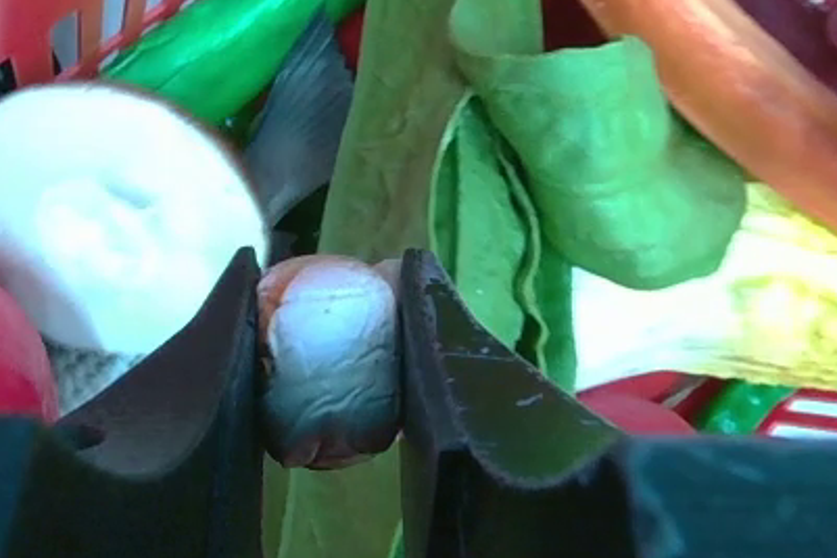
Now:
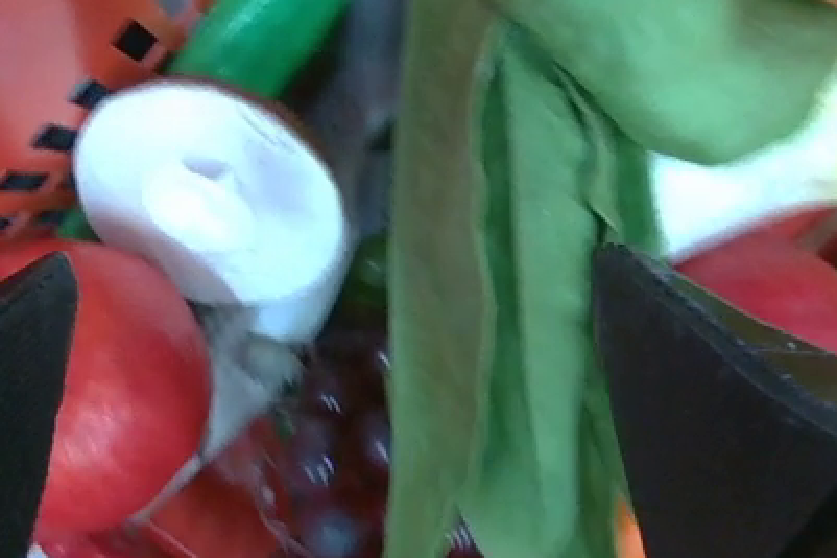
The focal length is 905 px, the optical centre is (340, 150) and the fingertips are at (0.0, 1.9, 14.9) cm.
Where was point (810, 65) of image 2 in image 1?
[725, 213]
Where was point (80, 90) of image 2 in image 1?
out of view
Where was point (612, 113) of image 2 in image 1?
[554, 213]
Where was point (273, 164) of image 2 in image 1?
[205, 204]
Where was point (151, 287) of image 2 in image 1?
[20, 315]
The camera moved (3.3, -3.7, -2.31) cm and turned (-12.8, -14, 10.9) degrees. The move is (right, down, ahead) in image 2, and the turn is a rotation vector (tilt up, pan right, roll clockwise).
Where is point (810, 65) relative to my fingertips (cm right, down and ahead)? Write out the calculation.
In image 1: (725, 213)
Lens distortion: small
Without the rotation = (725, 213) rotated by (12.8, 14, -10.9) degrees = (1020, -108)
Shift in x = 1020 - 810 = 210 px
Pixels from centre = 1020 - 340 = 680 px
Depth = (focal length * move right - pixels from centre * move ahead) / shift = (905 * 3.3 - 680 * (-2.31)) / 210 = (2986.5 - (-1570.8)) / 210 = 4557.3 / 210 = 21.7 cm
Right of the camera = (x - centre x) * depth / focal length = (810 - 340) * 21.7 / 905 = 11.3 cm
Down from the camera = (y - centre y) * depth / focal length = (65 - 150) * 21.7 / 905 = -2.0 cm
Offset = (right, down, depth) - fingertips = (11.3, -2.0, 21.7) - (0.0, 1.9, 14.9) = (11.3, -3.9, 6.8) cm
Between the fingers? no
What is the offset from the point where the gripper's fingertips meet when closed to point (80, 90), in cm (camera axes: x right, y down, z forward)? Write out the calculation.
In image 1: out of view, so can't triangulate
Depth ≈ 22.2 cm
Right of the camera = (x - centre x) * depth / focal length = (80 - 340) * 22.2 / 905 = -6.4 cm
Down from the camera = (y - centre y) * depth / focal length = (90 - 150) * 22.2 / 905 = -1.5 cm
Offset = (right, down, depth) - fingertips = (-6.4, -1.5, 22.2) - (0.0, 1.9, 14.9) = (-6.4, -3.4, 7.3) cm
Between the fingers? no
